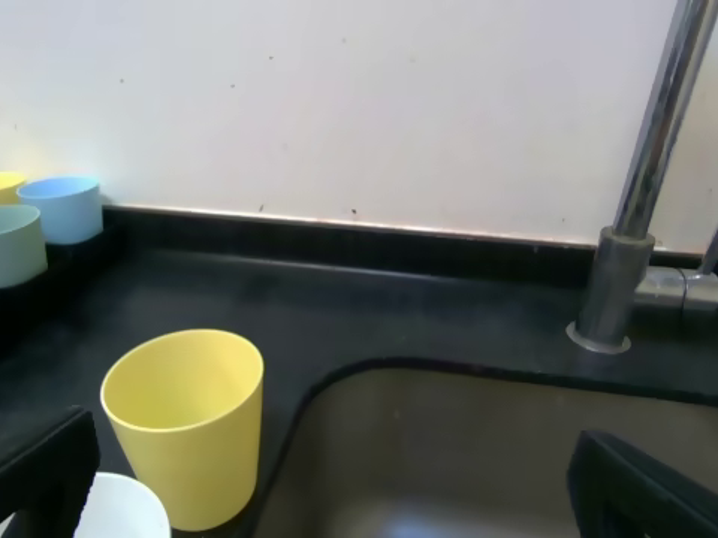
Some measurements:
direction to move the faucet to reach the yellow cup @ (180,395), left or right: left
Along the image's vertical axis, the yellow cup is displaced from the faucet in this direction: down.
